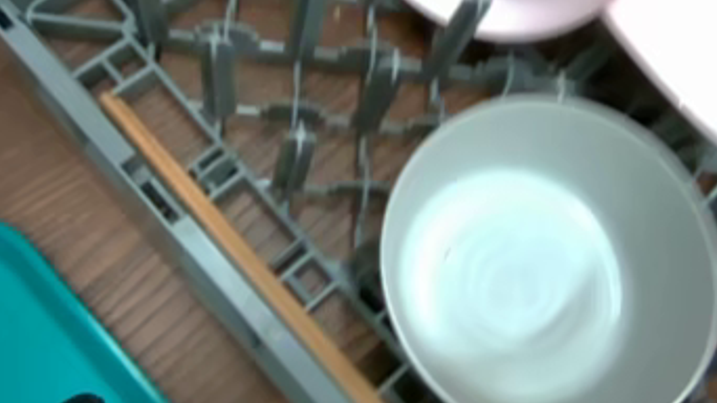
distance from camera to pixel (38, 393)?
31.9 cm
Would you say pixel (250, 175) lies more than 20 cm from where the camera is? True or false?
True
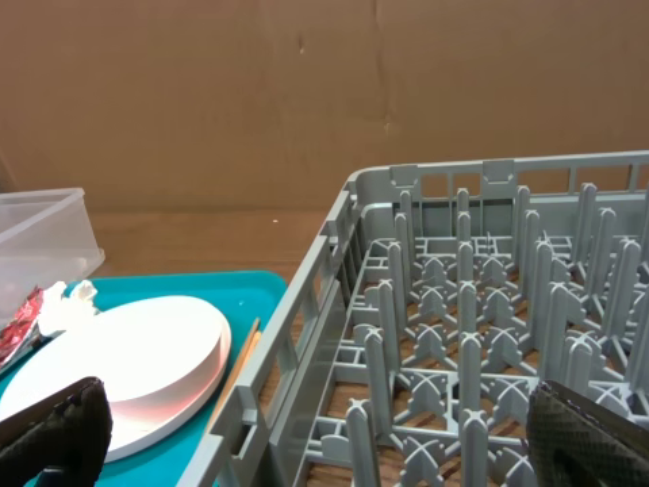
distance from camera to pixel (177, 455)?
30.3 cm
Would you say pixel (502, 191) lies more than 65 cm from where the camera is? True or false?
False
